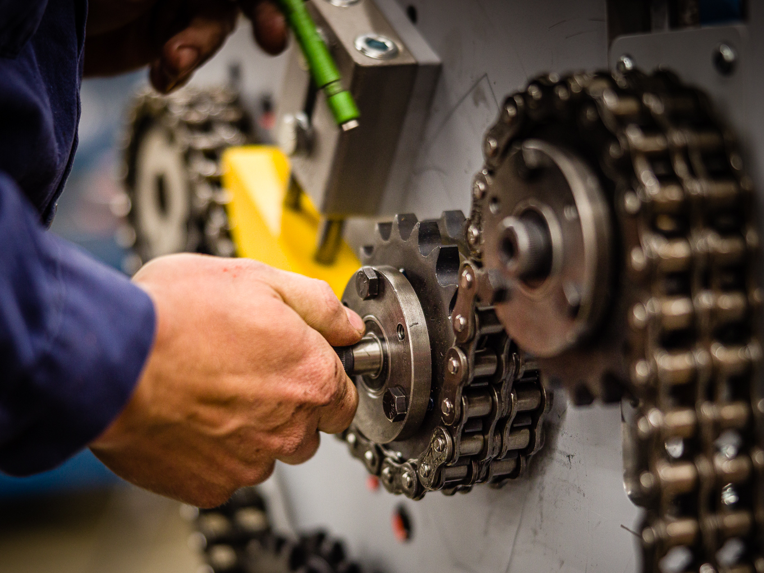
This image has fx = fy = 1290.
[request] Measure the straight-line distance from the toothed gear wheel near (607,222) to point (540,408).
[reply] Approx. 13.1 centimetres.
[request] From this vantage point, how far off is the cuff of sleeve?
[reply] Approx. 50.5 centimetres.
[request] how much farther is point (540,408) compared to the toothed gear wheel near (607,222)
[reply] Approx. 10.9 centimetres.
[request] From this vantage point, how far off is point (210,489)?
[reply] Approx. 59.8 centimetres.
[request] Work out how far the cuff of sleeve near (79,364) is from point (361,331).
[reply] Approx. 16.6 centimetres.
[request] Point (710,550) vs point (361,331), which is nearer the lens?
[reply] Point (710,550).
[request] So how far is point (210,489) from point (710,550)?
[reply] Approx. 22.6 centimetres.
